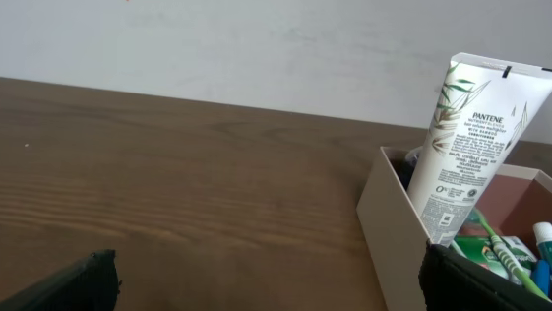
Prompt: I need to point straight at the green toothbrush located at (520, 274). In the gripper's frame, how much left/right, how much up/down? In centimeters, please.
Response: Go 23.5 cm to the right and 15.6 cm down.

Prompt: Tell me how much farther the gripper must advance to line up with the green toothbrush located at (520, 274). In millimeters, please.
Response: The green toothbrush located at (520, 274): 140 mm.

